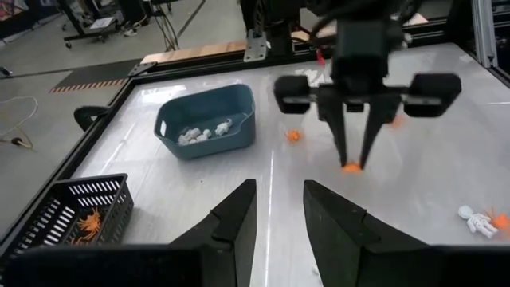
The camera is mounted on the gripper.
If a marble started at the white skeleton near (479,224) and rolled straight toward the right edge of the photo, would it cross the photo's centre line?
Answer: no
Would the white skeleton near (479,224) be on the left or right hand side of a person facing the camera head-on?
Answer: left
